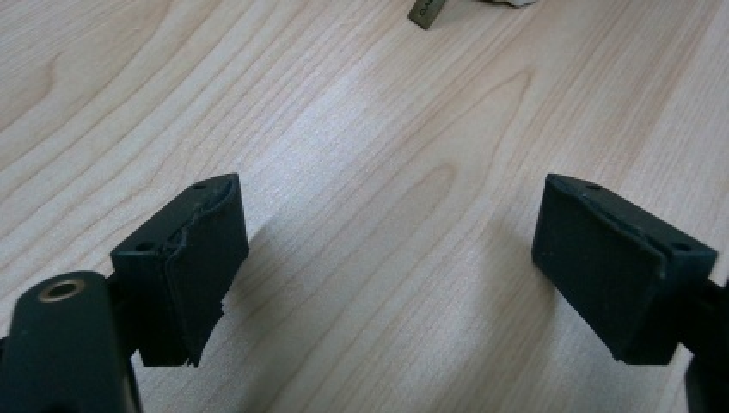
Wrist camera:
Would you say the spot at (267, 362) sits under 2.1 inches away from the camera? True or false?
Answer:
false
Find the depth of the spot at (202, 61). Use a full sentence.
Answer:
The distance from the camera to the spot at (202, 61) comes out to 5.1 inches.
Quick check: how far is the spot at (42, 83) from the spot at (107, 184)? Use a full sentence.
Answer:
The 3D distance between the spot at (42, 83) and the spot at (107, 184) comes to 2.0 inches.
